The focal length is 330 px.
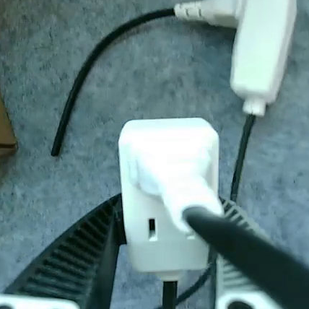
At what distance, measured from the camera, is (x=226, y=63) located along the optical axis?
19.8 centimetres

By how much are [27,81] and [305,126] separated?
7.92 inches

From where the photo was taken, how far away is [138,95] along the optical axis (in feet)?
0.72

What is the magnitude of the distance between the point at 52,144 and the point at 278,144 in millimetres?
155

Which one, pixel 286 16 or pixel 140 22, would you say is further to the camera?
pixel 140 22

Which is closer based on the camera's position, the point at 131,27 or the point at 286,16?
the point at 286,16

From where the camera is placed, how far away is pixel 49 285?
0.08 metres

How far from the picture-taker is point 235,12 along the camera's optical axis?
0.17 metres

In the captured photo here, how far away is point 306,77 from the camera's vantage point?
0.18 m

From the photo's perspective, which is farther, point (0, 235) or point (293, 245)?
point (0, 235)

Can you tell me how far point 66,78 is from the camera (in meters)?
0.24

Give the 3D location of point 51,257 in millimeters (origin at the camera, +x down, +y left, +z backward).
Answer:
(30, 29, -93)

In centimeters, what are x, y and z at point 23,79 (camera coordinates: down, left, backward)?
(-5.9, 10.1, -25.7)

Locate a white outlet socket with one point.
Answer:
[139,246]

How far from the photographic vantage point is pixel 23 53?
25.9 centimetres

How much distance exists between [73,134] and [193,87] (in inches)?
3.65

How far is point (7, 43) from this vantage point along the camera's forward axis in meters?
0.27

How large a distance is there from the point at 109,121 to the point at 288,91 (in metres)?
0.12
